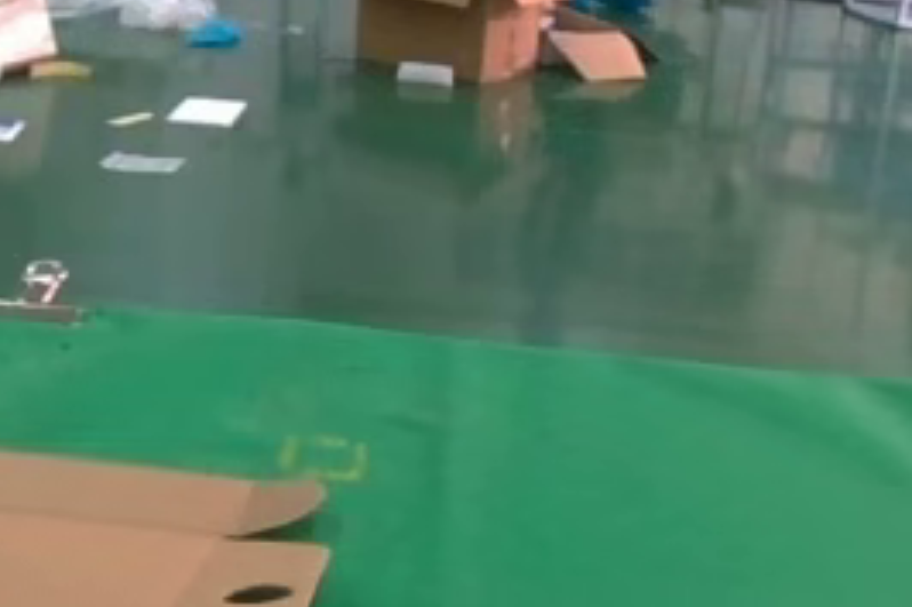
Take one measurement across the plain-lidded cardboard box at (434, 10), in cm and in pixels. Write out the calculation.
Actual size ≈ 57.5 cm
Endpoints: (361, 4), (542, 20)
Size in pixels = √((542 − 361)² + (20 − 4)²) = 182 px
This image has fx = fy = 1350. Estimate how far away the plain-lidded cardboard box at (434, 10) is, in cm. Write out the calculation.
Depth = focal length × actual size / size in pixels = 1350 × 57.5 / 182 = 426.5 cm
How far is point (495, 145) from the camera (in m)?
3.70
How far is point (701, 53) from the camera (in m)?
4.67
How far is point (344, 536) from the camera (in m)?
0.57
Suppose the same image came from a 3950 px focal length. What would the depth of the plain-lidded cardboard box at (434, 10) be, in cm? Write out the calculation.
Depth = focal length × actual size / size in pixels = 3950 × 57.5 / 182 = 1247.9 cm
